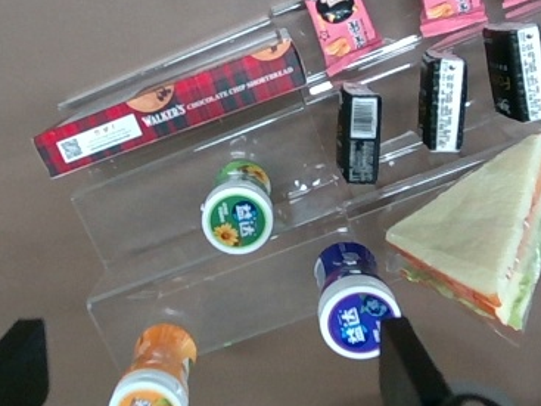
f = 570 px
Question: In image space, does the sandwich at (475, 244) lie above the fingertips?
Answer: yes

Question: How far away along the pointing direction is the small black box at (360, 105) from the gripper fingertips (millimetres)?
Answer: 294

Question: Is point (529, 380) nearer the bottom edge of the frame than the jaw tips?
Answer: yes

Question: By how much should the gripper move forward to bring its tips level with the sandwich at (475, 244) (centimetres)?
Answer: 21.9

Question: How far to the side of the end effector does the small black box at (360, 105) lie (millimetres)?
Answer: right by 91

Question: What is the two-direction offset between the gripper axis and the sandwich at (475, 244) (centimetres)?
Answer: right by 15.6, down by 5.3

